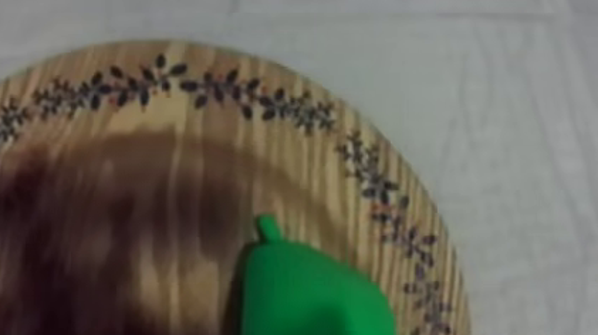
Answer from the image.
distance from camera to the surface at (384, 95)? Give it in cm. 32.3 cm.
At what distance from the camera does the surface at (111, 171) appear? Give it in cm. 28.4 cm.
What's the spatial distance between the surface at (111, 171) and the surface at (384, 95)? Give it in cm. 16.2 cm.
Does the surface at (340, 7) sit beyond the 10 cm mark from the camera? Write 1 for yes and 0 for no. 1
